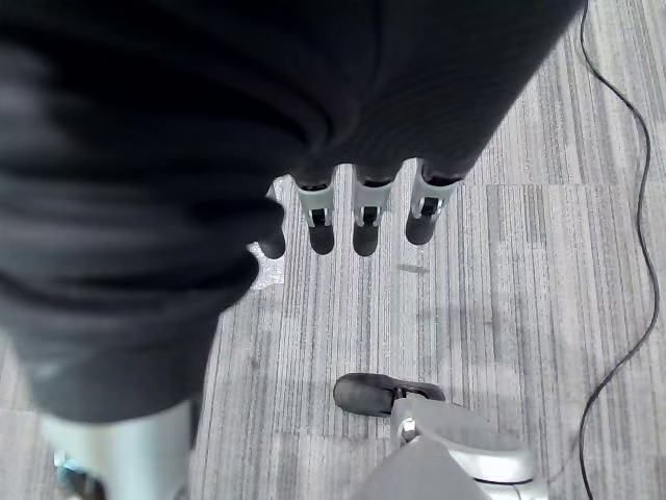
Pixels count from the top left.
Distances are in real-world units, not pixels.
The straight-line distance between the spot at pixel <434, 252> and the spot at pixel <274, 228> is 56.4 cm.
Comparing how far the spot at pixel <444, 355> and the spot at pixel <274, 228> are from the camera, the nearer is the spot at pixel <274, 228>.
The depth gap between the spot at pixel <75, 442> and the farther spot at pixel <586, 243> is 51.5 cm.
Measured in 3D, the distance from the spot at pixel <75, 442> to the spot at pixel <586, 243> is 73.8 cm.
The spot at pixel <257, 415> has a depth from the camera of 58.3 cm.
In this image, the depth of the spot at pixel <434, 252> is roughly 59.6 cm.
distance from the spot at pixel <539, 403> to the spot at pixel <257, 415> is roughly 46.9 cm
